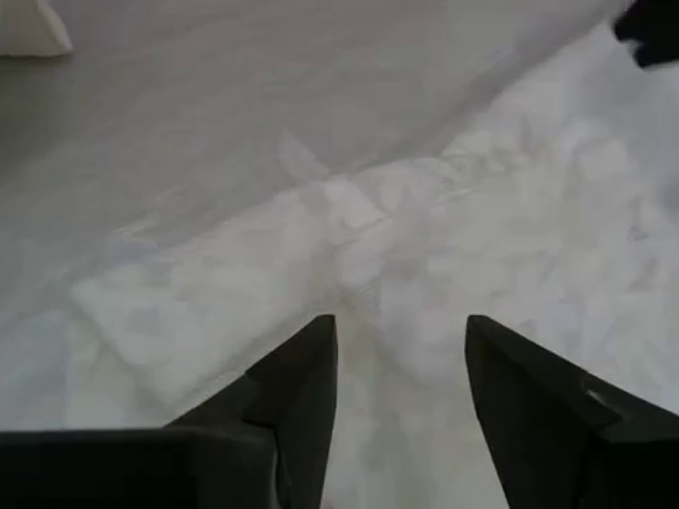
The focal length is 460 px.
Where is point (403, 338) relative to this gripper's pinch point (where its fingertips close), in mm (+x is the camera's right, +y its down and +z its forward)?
(7, 8, 43)

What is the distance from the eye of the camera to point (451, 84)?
23.7cm

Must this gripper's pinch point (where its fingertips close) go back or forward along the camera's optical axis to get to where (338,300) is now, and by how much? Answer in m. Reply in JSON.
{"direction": "forward", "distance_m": 0.037}

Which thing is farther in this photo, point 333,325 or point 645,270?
point 645,270

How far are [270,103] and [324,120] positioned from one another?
25 mm

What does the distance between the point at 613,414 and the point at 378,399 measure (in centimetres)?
9.4

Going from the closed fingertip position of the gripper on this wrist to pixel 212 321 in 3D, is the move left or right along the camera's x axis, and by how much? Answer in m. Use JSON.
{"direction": "left", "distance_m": 0.049}

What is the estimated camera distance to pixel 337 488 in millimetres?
139

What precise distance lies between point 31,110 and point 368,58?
0.150 metres

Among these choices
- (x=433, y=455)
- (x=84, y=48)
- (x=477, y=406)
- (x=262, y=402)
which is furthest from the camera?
(x=84, y=48)

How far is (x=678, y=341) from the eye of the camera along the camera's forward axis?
0.190 meters

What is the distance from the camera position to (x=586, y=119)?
0.759 feet

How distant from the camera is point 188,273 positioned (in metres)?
0.135

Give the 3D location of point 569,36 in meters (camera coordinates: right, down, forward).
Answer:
(0.142, -0.135, 0.275)

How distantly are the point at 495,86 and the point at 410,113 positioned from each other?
0.189 feet

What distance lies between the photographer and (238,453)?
4.3 cm

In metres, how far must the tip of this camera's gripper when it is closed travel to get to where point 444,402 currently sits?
0.054

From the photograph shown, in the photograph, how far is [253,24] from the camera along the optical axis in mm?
225

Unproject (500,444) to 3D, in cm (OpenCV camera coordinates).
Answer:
(2.9, 3.5, 8.2)

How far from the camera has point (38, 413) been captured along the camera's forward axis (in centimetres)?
14.3

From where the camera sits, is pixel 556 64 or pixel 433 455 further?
pixel 556 64

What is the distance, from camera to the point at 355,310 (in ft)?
0.489

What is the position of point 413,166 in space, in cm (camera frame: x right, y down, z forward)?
(2.9, -3.4, 17.4)

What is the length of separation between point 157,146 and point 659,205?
233 millimetres

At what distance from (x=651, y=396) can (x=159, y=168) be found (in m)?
0.214

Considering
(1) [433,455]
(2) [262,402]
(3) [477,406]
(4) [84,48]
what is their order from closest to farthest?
(2) [262,402] → (3) [477,406] → (1) [433,455] → (4) [84,48]
